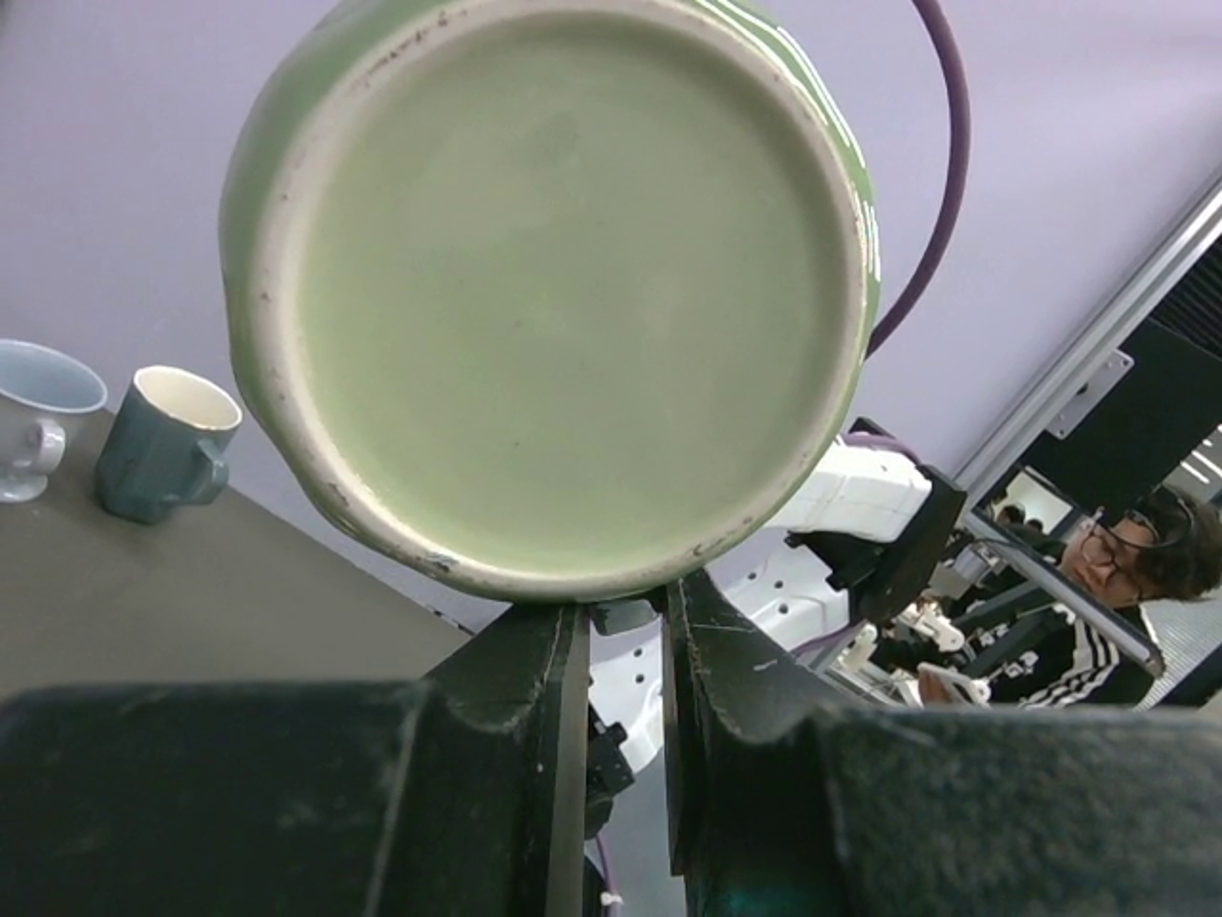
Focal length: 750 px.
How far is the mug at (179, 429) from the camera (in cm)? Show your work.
Physical size: about 12.7 cm
Edges: (142, 521), (200, 378)
Size in the image = sqrt((200 - 142)^2 + (521 - 378)^2) = 154 px
Depth = focal length * physical size / size in the image = 750 * 12.7 / 154 = 61.9 cm
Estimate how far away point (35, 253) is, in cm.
73.6
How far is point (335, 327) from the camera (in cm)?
8.1
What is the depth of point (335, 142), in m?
0.07
